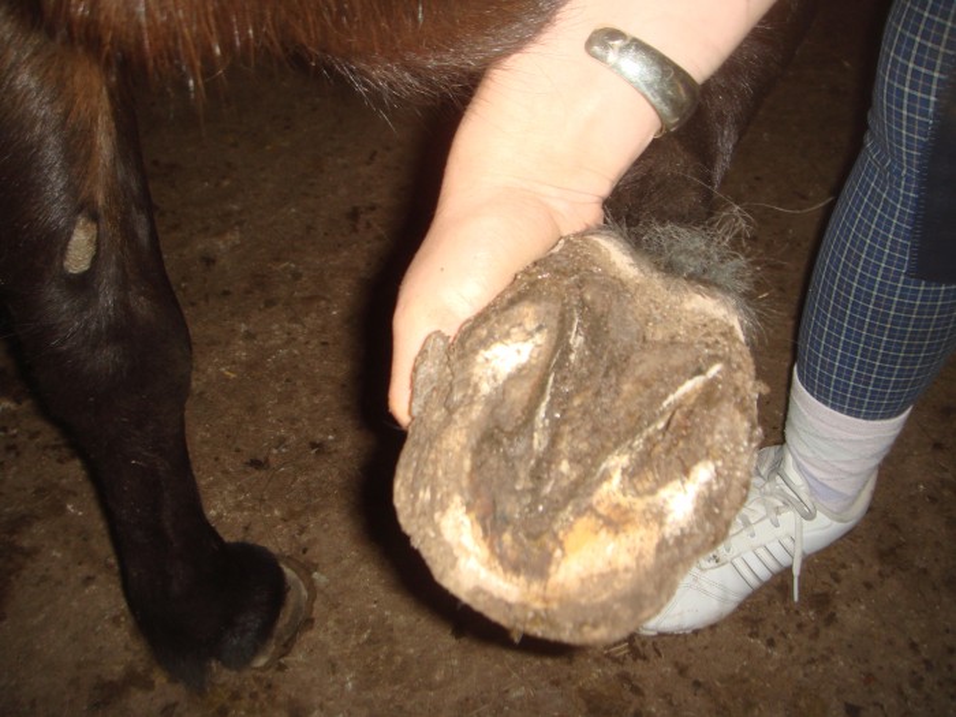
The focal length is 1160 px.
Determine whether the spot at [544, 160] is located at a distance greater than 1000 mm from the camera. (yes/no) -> No
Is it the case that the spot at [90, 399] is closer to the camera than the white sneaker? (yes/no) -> Yes
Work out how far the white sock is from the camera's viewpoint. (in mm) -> Approx. 720 mm
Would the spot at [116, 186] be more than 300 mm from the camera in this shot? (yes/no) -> Yes
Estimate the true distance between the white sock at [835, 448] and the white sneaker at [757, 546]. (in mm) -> Approx. 96 mm
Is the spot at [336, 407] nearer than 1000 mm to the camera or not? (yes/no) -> Yes
